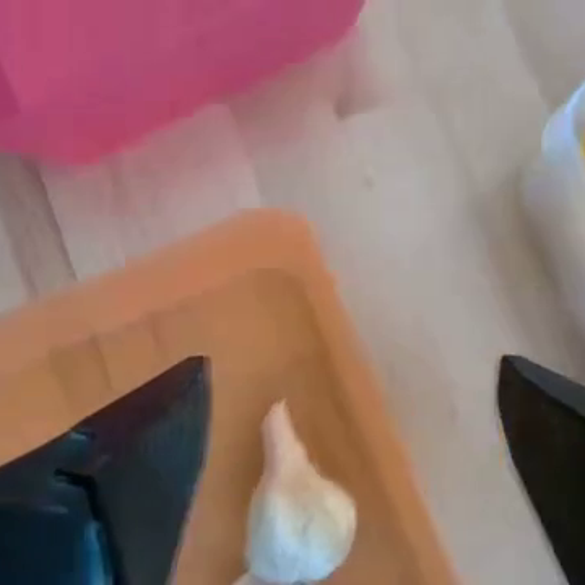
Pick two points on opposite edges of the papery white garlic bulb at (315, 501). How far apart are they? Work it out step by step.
Real size ≈ 3.9 cm
Endpoints: (254, 491), (356, 508)
Size in the image = sqrt((356 - 254)^2 + (508 - 491)^2) = 103 px
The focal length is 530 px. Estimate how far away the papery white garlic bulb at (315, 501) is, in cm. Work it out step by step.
Distance = focal length * real size / size in the image = 530 * 3.9 / 103 = 20.1 cm
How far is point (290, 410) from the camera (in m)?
0.238
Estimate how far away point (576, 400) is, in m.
0.083
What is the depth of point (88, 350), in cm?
24.3
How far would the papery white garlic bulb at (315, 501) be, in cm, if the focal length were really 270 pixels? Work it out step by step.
Distance = focal length * real size / size in the image = 270 * 3.9 / 103 = 10.2 cm
